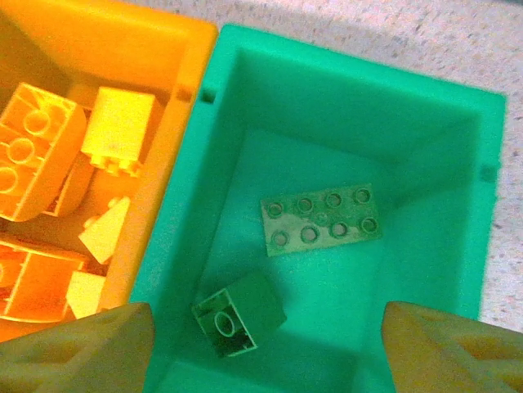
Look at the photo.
To place the green container at (359, 78) at the small green brick at (241, 315), which direction across the image would it travel, left or right?
Left.
is the robot hand on the right or left of the flat green plate at (321, 219) in this shot?
Left.
If the robot picked up the flat green plate at (321, 219) and carried it over to the small green brick at (241, 315), would it move up or down in the image?
Down.
